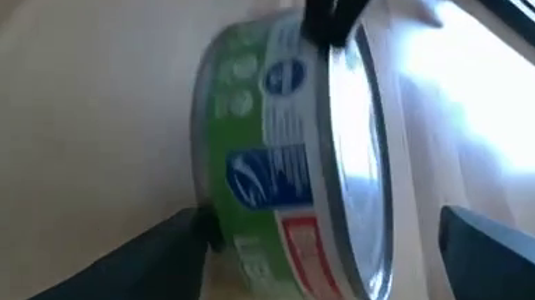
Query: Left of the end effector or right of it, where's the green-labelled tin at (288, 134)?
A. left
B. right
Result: A.
